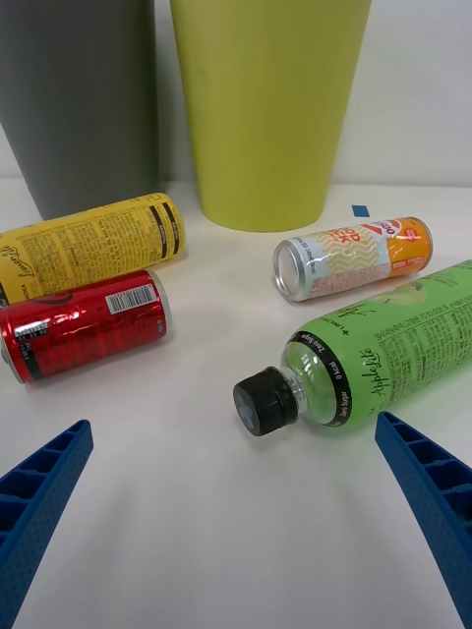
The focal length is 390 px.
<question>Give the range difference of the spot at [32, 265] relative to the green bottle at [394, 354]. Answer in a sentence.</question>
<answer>Seen from the camera, the spot at [32, 265] lies further off than the green bottle at [394, 354] by about 10.0 cm.</answer>
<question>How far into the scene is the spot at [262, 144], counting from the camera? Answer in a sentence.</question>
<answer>From where the picture was taken, the spot at [262, 144] is about 37.7 cm away.</answer>
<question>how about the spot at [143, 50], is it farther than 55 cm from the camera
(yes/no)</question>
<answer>no</answer>
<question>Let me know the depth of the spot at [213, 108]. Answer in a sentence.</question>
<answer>From where the picture was taken, the spot at [213, 108] is about 37.0 cm away.</answer>
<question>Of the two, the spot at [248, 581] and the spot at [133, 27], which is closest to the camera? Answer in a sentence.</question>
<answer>In this photo, of the spot at [248, 581] and the spot at [133, 27], the one closer to the camera is the spot at [248, 581].</answer>
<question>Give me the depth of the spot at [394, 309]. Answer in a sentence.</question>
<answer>Relative to the camera, the spot at [394, 309] sits at a depth of 21.9 cm.</answer>
